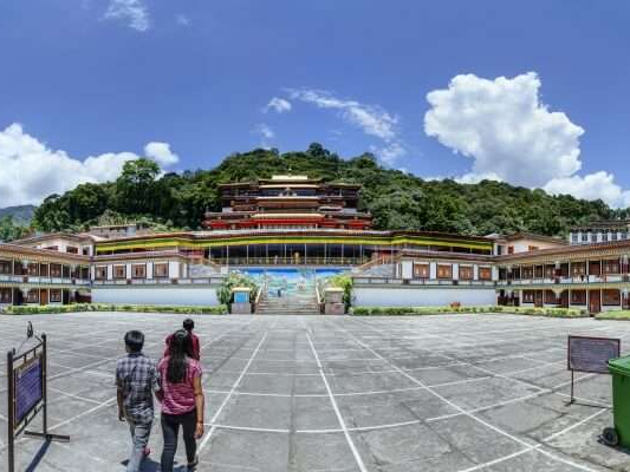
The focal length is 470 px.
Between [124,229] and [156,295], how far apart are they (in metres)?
30.8

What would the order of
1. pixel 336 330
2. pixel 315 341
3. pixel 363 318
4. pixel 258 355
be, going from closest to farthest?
1. pixel 258 355
2. pixel 315 341
3. pixel 336 330
4. pixel 363 318

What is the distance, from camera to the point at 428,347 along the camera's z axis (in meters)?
16.5

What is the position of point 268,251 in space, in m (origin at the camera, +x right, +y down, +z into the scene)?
(-5.65, 1.95, 56.25)

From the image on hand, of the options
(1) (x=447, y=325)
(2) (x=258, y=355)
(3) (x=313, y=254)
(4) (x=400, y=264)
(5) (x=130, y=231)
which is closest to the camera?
(2) (x=258, y=355)

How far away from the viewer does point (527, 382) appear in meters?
10.7

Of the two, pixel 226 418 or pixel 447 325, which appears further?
pixel 447 325

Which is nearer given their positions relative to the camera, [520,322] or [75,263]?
[520,322]

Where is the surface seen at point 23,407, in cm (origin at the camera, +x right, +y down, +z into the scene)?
(-364, 214, 557)

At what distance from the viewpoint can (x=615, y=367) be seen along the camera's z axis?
6.90 metres

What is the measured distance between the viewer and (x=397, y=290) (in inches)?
1628

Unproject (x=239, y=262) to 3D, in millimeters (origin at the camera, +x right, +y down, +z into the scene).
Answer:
(-8913, 3130, 54093)

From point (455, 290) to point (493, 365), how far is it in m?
33.6

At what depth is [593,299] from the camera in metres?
42.7

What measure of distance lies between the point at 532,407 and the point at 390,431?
10.4ft

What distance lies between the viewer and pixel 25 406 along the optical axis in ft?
18.6

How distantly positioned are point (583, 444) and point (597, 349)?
8.16 feet

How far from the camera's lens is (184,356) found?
5.08m

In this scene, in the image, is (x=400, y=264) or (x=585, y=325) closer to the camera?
(x=585, y=325)

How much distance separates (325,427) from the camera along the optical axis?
7.33 m

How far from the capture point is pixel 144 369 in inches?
200

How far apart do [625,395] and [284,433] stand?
16.1ft

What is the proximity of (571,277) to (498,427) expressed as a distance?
4194 centimetres
